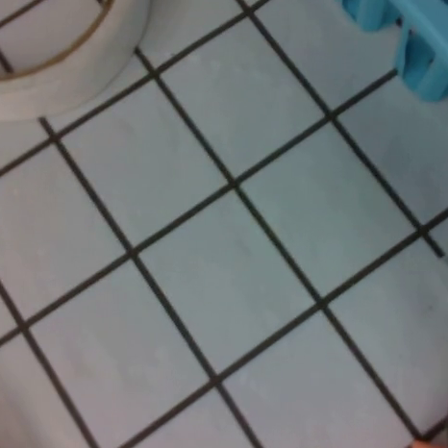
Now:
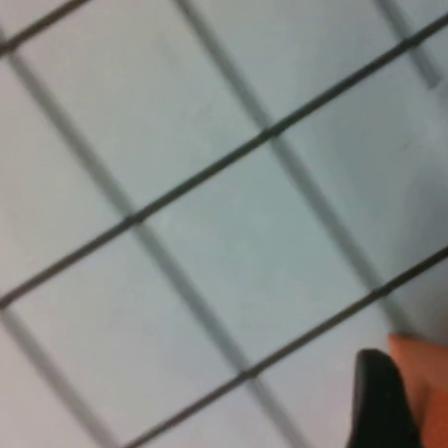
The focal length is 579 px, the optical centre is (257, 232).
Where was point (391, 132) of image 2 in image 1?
[435, 389]
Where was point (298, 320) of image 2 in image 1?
out of view
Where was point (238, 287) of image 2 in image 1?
out of view
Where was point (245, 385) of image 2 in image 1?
out of view
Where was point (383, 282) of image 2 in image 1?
out of view
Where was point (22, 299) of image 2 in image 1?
out of view
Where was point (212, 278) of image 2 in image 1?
out of view
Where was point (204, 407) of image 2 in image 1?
out of view
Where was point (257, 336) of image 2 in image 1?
out of view
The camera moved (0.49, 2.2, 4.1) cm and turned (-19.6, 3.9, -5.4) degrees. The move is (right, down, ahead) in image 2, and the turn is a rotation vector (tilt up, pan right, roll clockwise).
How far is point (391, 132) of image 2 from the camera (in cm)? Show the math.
In image 1: (435, 389)
Lens distortion: small
Without the rotation = (435, 389) rotated by (19.6, -3.9, 5.4) degrees = (381, 200)
Disparity in y = 200 - 132 = 68 px
Pixels from centre = 200 - 232 = -32 px
Depth = (focal length * move down - pixels from centre * move ahead) / disparity = (579 * 2.2 - (-32) * 4.1) / 68 = (1273.8 - (-131.2)) / 68 = 1405 / 68 = 20.7 cm
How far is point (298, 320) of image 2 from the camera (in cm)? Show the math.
In image 1: out of view, so can't triangulate
Depth ≈ 21.5 cm
